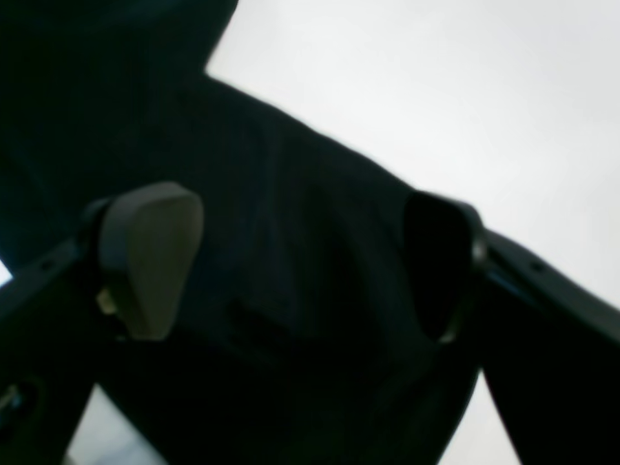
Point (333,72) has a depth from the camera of 23.5 centimeters.
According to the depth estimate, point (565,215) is 22.8 centimeters from the camera.
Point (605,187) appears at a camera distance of 22.9 centimeters.
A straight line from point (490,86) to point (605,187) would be 9.5 centimeters long.
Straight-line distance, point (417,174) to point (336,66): 8.9 centimeters.
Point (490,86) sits 23.4 centimeters from the camera.
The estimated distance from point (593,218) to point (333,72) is 18.7 centimeters.
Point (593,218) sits 22.7 centimeters from the camera.
